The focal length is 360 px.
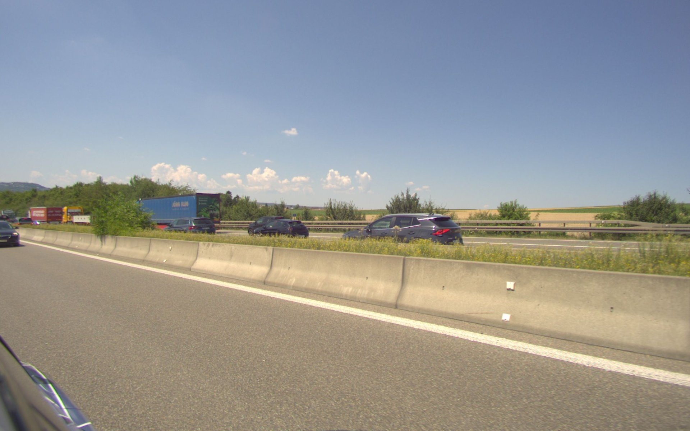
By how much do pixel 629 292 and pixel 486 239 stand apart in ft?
14.5

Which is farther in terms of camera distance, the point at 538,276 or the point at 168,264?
the point at 168,264

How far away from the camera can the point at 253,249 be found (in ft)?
28.5

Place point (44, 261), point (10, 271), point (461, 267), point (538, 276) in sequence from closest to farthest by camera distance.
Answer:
point (538, 276), point (461, 267), point (10, 271), point (44, 261)

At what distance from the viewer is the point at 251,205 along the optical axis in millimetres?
49308

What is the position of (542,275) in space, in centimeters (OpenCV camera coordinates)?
(261, 77, 460)

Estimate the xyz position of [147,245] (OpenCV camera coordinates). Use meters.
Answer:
(-6.88, 1.07, 12.86)

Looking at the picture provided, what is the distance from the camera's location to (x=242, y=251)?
899 centimetres

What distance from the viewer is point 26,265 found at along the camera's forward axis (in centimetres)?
1223

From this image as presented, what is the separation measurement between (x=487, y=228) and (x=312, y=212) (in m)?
31.8

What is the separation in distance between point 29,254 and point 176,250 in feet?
31.7

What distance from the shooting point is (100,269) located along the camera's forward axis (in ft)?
35.1

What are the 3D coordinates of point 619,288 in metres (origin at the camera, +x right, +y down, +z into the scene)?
(3.17, 0.82, 4.07)

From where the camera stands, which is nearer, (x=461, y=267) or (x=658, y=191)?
(x=461, y=267)

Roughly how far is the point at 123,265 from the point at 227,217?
40813mm

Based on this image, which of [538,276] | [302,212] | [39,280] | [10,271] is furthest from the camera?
[302,212]

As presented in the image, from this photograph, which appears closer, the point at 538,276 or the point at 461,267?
the point at 538,276

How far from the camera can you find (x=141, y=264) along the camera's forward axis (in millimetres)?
11866

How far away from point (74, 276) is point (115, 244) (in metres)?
5.99

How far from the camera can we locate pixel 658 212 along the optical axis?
21.6m

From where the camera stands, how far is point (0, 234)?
22386 millimetres

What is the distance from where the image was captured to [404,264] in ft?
19.4

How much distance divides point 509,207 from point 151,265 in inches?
970
